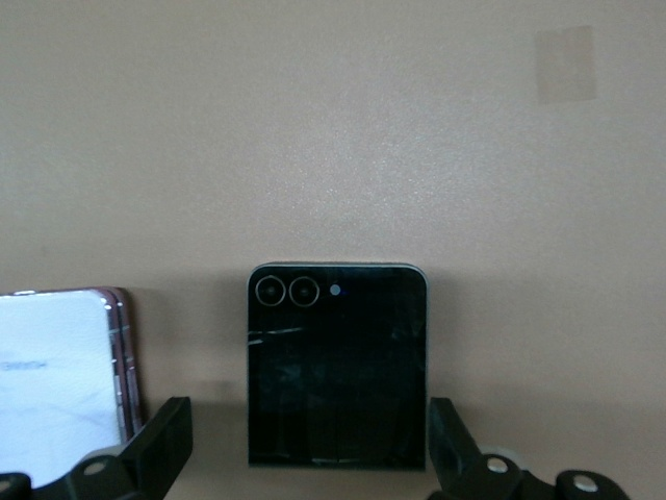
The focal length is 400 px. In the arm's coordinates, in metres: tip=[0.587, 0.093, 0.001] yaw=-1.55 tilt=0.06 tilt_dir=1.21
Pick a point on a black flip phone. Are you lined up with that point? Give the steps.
Black flip phone: pixel (337, 366)
Where the gripper would land: (310, 407)
Offset right in the picture ≈ 0.011 m
Offset up in the picture ≈ 0.018 m
Picture right, in the arm's axes = (cos(yaw), sin(yaw)) = (cos(-1.55), sin(-1.55)) = (0.021, -1.000)
Picture up, in the arm's axes = (-sin(yaw), cos(yaw)) = (1.000, 0.021)
Move = offset right × picture right + offset up × picture up = 0.011 × (0.021, -1.000) + 0.018 × (1.000, 0.021) = (0.018, -0.011) m
New position = tip + move = (0.587, 0.093) + (0.018, -0.011) = (0.605, 0.082) m
Distance to move = √(0.018² + (-0.011)²) = 0.021 m
Lined up (within 0.02 m)? 0.021 ≥ 0.02, so no
